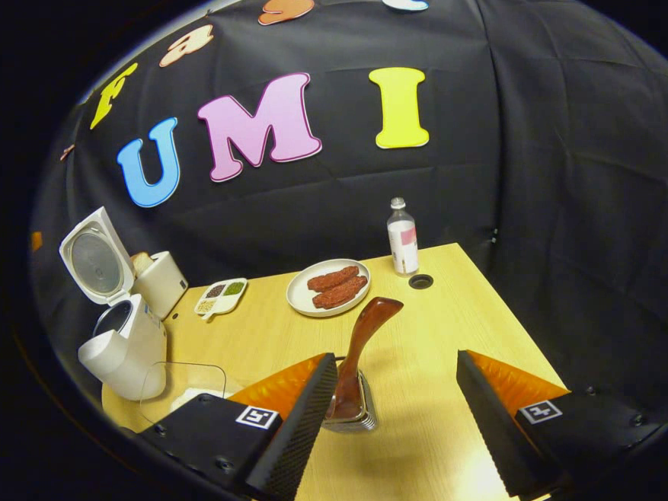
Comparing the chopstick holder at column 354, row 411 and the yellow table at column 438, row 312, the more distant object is the yellow table.
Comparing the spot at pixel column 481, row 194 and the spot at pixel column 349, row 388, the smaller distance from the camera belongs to the spot at pixel column 349, row 388.
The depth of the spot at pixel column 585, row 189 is 13.9 inches.
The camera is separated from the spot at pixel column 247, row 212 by 28.4 inches.
